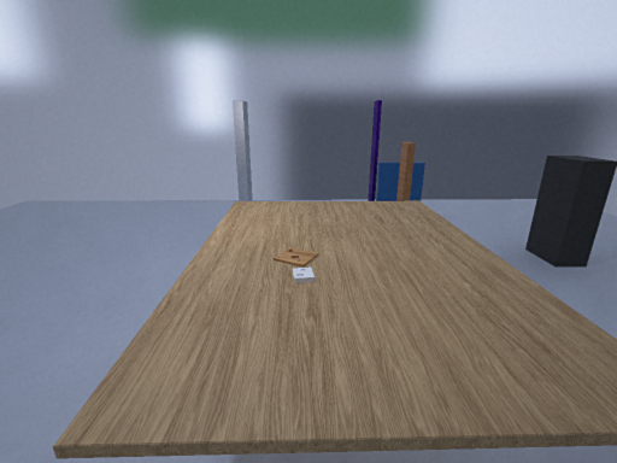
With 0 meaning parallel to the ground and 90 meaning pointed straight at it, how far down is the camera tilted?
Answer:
~19 degrees
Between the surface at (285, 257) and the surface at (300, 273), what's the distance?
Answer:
~154mm
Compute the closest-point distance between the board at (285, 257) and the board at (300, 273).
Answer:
~37mm
